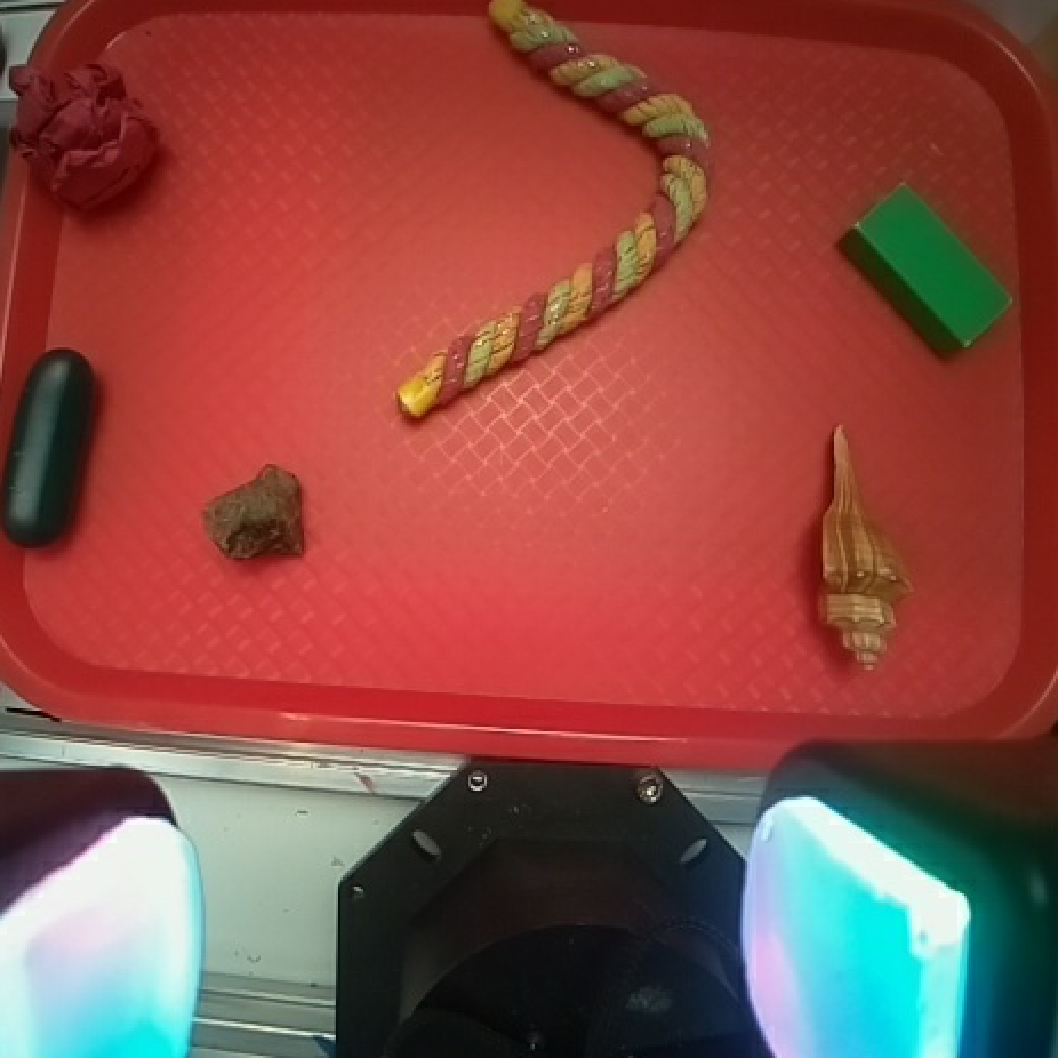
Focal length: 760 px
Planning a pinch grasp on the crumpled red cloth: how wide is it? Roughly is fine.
5 cm
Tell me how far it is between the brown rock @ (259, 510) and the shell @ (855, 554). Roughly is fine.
20 cm
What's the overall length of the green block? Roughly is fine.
6 cm
